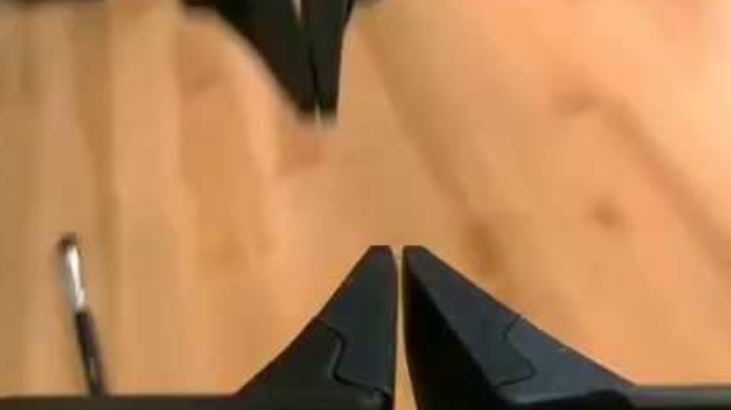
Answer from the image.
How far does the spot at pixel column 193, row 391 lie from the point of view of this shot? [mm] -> Depth: 269 mm.
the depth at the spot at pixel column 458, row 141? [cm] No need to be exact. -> Its depth is about 34 cm.
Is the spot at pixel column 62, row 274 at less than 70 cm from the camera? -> Yep
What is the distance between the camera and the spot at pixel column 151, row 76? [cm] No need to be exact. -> I'd say 39 cm.
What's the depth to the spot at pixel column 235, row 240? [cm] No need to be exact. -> That's 31 cm.
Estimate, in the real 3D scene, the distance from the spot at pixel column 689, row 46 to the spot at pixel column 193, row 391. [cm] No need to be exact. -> Somewhere around 36 cm.
